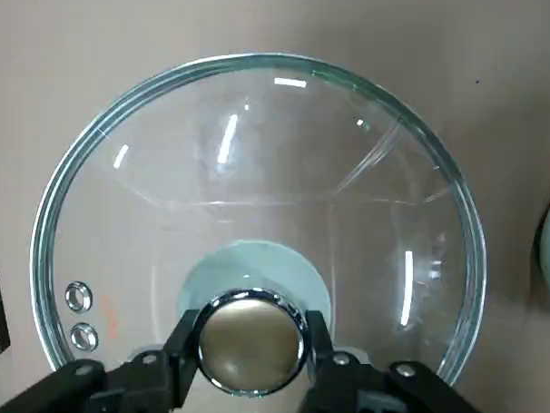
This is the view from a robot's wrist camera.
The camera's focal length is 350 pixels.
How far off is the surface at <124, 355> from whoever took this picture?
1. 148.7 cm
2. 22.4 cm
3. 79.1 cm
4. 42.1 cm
2.
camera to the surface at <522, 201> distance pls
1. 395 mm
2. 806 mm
1.
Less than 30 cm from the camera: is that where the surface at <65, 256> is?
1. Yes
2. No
1.
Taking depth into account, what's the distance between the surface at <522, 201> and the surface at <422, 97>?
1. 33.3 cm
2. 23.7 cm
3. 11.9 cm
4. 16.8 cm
4.
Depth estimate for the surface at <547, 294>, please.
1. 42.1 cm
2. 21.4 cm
1.
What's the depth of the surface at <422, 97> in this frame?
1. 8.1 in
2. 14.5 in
2.
